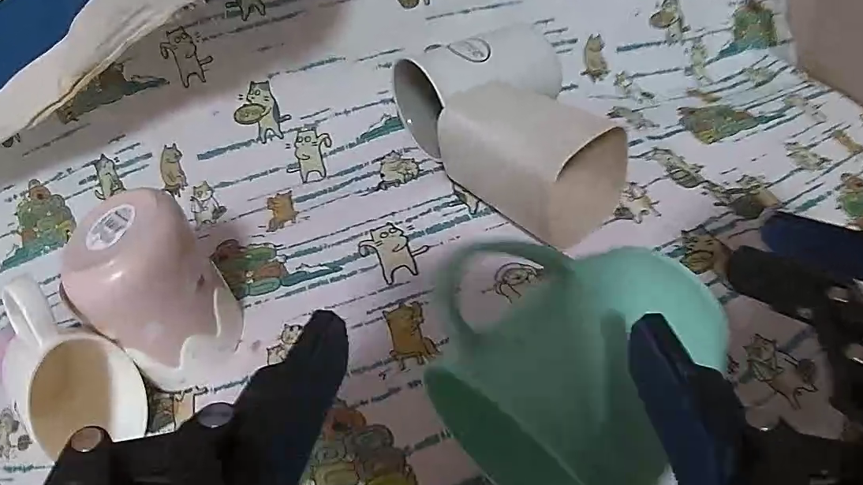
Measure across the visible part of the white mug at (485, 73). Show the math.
Actual size: about 12.9 cm
Edge pixels: (402, 118), (547, 41)
Size in pixels = sqrt((547 - 402)^2 + (118 - 41)^2) = 164 px
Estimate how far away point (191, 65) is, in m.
0.327
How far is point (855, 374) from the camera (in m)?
0.090
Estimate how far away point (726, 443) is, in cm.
6.8
